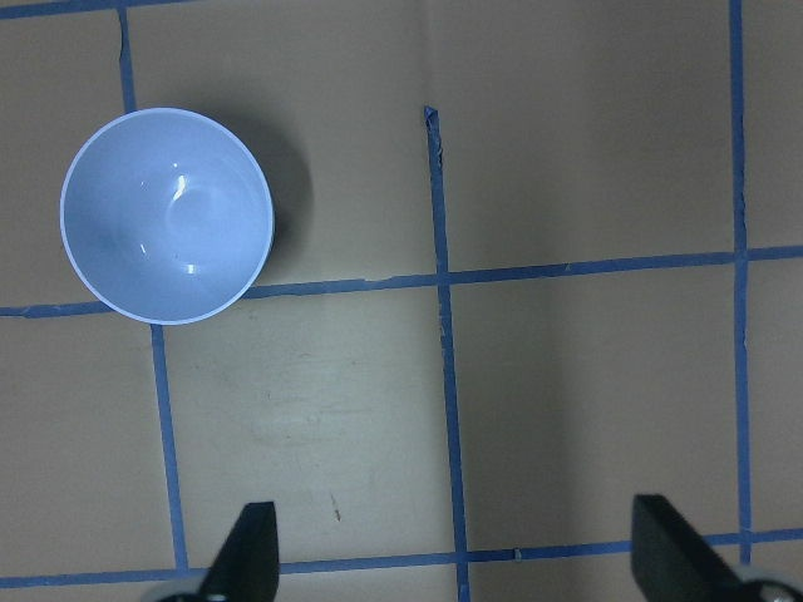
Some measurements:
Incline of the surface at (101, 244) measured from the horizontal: 70°
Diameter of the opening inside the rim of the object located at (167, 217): 6 inches
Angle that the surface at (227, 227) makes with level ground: 8°
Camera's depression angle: 85°
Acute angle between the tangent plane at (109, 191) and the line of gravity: 25°
